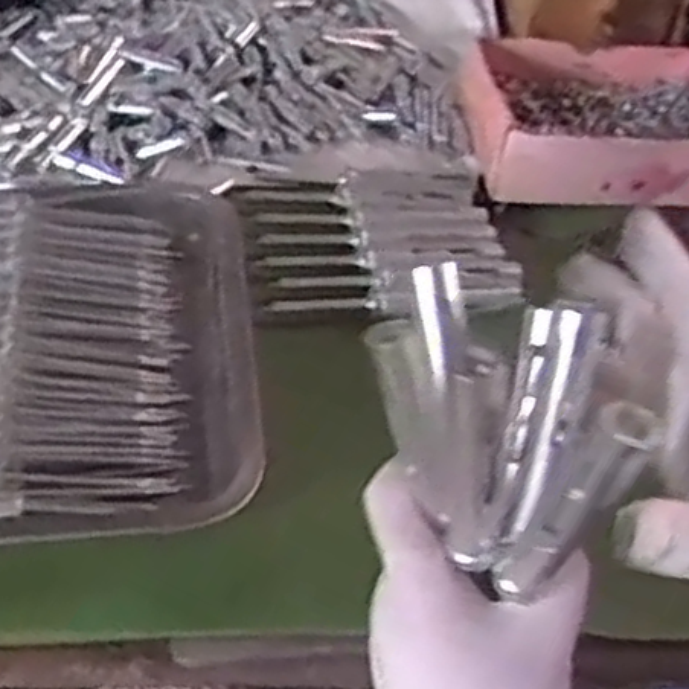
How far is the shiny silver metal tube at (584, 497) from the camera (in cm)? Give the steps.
Edges: (641, 406), (511, 601)
Physical size ≈ 7.4 cm
Size in pixels = √((641 − 511)² + (601 − 406)²) = 234 px
Focal length ≈ 1070 px
Depth = focal length × physical size ÷ size in pixels = 1070 × 7.4 ÷ 234 = 33.8 cm
